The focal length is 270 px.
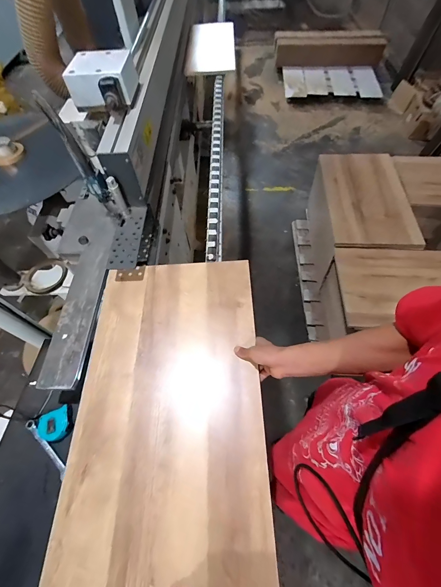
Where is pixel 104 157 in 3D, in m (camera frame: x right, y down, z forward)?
(-0.283, -0.332, 0.654)

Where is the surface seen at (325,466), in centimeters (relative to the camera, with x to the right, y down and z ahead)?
(15.2, 25.1, 39.0)

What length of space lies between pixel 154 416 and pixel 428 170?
1671mm

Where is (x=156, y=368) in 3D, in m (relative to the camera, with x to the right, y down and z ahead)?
(-0.147, 0.174, 0.621)

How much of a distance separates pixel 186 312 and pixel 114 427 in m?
0.29

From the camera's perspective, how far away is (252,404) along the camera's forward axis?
573 mm

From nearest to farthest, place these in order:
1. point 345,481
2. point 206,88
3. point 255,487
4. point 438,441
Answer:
1. point 438,441
2. point 345,481
3. point 255,487
4. point 206,88

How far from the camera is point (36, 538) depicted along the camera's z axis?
0.56 meters

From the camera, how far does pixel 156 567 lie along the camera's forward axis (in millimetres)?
445

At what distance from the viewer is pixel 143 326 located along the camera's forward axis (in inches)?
26.32

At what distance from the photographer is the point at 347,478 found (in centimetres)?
34.4

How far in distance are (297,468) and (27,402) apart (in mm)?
652

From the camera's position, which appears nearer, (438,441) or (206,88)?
(438,441)

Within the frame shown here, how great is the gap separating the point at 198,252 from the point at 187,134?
2.358 ft

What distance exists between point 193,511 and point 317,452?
0.26m

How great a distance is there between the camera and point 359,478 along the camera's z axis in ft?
1.07

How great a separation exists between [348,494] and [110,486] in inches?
16.20

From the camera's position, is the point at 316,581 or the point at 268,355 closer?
the point at 268,355

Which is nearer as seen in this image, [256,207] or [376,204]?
[376,204]

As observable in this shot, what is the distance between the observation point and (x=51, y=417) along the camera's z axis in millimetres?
636

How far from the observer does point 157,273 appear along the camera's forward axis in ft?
2.43

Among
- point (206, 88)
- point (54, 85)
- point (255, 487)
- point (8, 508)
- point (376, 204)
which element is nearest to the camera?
point (255, 487)

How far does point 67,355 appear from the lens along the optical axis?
0.65 meters
